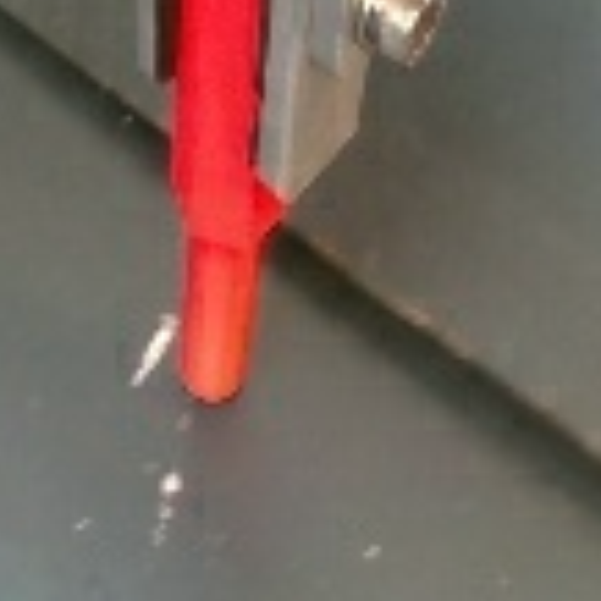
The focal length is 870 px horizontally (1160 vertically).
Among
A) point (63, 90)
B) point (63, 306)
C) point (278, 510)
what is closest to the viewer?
point (278, 510)

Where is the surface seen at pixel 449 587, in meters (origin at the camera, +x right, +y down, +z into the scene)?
(0.030, 0.044, 0.184)

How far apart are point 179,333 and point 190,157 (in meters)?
0.059

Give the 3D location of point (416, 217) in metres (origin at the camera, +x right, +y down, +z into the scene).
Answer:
(0.026, -0.015, 0.205)

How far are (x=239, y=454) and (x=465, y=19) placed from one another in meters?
0.090

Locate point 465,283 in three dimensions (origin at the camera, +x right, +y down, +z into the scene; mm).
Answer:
(37, -3, 201)

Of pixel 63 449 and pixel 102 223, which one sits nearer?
pixel 63 449

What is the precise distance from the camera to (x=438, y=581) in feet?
0.604

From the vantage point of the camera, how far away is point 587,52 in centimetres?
19.3

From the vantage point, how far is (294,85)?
126mm

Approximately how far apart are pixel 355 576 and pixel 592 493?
0.055 m

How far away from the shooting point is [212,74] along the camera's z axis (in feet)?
0.468

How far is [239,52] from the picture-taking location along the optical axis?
13.9cm

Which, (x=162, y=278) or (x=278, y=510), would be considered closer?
(x=278, y=510)

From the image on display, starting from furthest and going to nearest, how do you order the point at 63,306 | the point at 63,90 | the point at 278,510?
1. the point at 63,90
2. the point at 63,306
3. the point at 278,510

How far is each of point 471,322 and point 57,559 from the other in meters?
0.099

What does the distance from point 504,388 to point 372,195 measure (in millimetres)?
44

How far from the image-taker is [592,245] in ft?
0.632

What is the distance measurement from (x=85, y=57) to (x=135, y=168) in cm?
3.0

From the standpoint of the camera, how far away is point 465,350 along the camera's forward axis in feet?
0.661

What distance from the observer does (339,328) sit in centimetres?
21.4

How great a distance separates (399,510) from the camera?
0.191 m

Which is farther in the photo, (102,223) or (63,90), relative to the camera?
(63,90)
